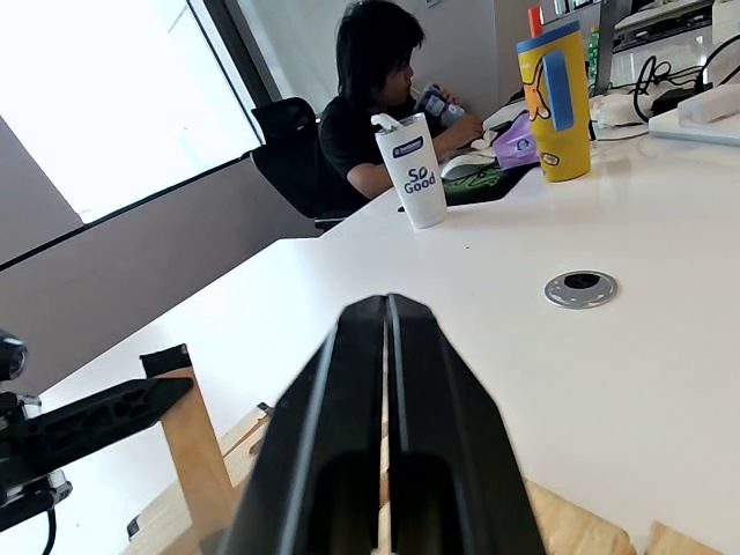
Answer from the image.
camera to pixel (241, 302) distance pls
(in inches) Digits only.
24.2
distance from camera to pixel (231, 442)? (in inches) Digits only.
12.0
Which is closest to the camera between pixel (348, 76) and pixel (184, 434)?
pixel (184, 434)
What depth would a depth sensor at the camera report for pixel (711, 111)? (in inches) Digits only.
18.0
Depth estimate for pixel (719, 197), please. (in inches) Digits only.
14.3
